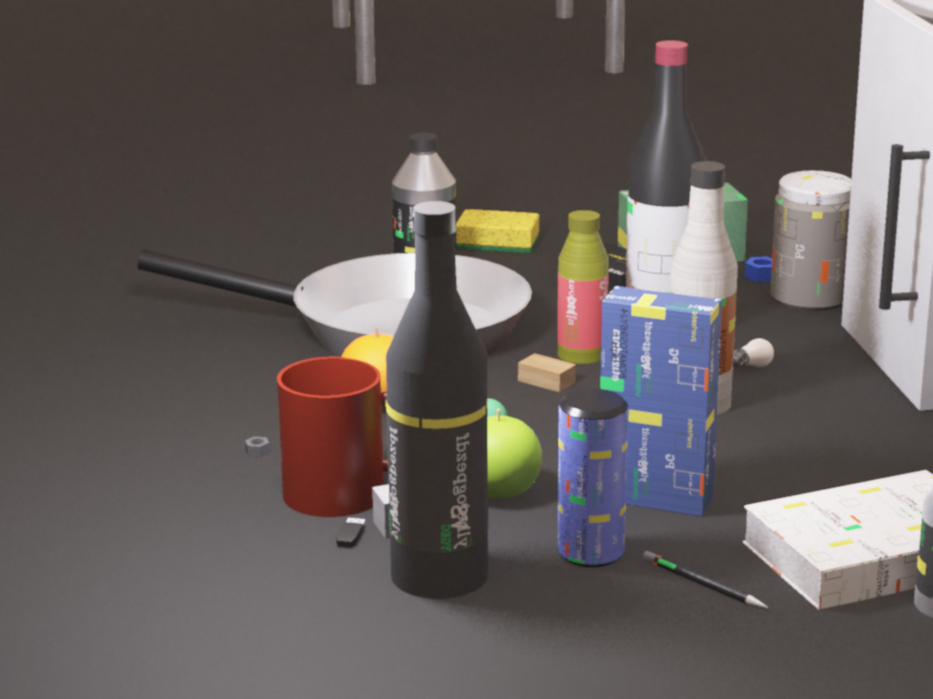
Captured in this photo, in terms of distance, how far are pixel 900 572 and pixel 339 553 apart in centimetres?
43.7

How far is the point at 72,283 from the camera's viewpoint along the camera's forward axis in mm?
2148

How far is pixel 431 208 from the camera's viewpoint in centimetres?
142.1

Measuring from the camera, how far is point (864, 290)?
193.8cm

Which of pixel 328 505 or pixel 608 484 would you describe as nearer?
pixel 608 484

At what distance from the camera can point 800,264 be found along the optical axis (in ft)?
6.680

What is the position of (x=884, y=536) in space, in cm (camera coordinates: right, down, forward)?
(32.3, 14.5, 152.0)

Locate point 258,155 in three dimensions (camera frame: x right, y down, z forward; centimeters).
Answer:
(-27.5, -25.6, 259.5)

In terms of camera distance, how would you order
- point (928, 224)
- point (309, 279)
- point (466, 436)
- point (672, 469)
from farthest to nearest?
point (309, 279)
point (928, 224)
point (672, 469)
point (466, 436)

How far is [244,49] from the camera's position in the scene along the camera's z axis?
3146 millimetres

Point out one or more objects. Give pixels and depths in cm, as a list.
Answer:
- box (665, 393): 159.5 cm
- mug (330, 435): 160.0 cm

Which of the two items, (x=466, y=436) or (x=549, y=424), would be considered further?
(x=549, y=424)

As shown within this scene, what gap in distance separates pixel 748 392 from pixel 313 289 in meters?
0.468

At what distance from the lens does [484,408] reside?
1467 millimetres

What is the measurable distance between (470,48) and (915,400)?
4.858 feet

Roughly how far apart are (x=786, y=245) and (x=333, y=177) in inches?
27.26

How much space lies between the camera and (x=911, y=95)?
1.782 m

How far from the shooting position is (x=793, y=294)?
2.052 m
